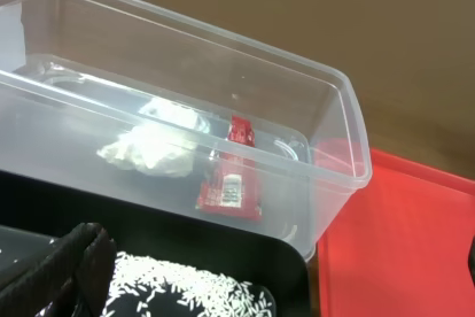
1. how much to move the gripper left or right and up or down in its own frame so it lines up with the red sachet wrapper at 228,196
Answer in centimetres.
4.4 cm to the left, 9.6 cm down
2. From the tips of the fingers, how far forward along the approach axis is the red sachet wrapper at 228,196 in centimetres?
13.7 cm
